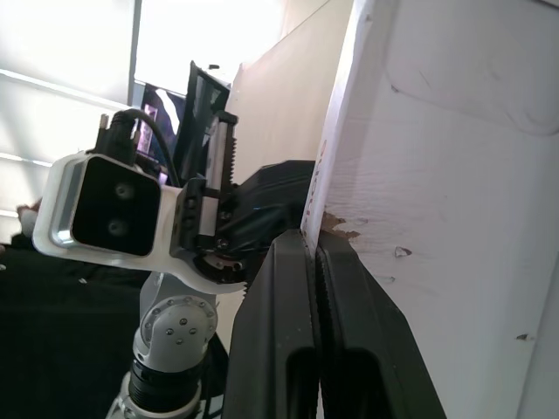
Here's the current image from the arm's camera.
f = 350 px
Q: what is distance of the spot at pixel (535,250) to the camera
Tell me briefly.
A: Maybe 13.7 centimeters.
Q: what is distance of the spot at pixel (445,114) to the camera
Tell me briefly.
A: Maybe 12.4 centimeters.
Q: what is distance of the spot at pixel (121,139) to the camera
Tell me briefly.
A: Maybe 17.5 centimeters.
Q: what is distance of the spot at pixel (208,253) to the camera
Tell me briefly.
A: Maybe 16.7 centimeters.
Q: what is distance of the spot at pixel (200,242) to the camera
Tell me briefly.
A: Maybe 15.5 centimeters.
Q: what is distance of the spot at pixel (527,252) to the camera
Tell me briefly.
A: Maybe 13.6 centimeters.
